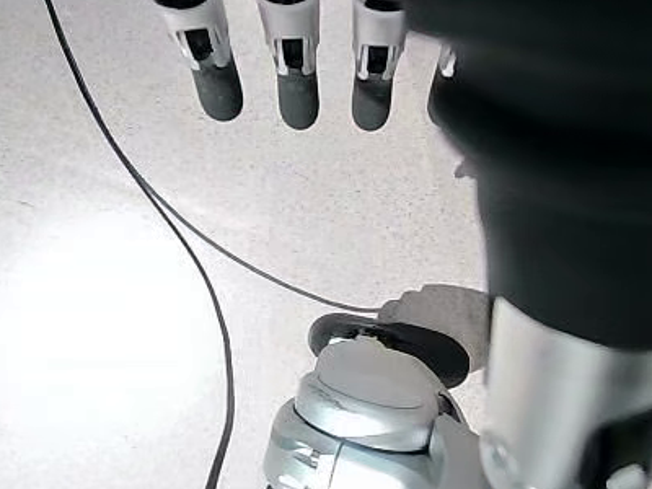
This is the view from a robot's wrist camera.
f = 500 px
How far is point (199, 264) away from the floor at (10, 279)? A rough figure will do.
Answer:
23 cm
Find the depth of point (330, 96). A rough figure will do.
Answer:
66 cm
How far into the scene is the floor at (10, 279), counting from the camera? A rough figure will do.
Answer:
63 cm
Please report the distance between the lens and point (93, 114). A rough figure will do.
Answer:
64 cm
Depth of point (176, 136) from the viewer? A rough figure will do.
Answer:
64 cm
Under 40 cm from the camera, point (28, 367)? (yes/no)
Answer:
No
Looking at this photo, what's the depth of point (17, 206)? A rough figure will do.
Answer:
63 cm
